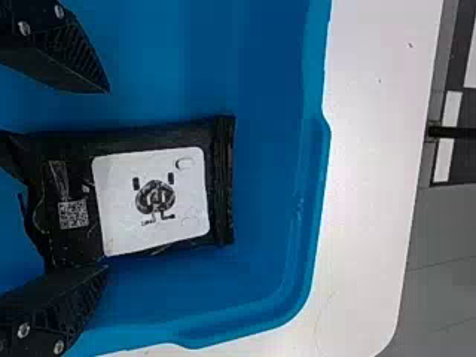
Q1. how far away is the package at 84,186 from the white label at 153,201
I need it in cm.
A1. 4 centimetres

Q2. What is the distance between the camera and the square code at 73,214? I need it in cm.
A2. 16 centimetres

